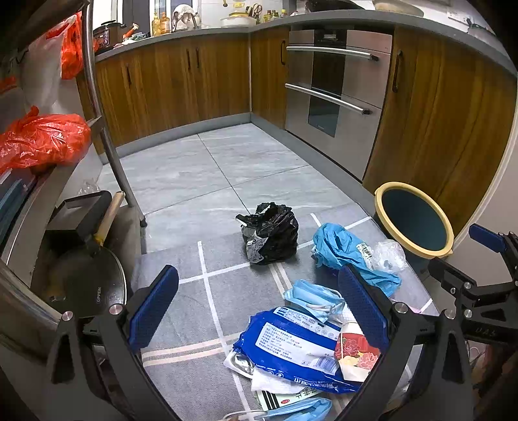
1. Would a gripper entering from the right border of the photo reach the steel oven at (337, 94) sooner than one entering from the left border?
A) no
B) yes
B
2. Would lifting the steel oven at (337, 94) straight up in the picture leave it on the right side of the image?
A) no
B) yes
B
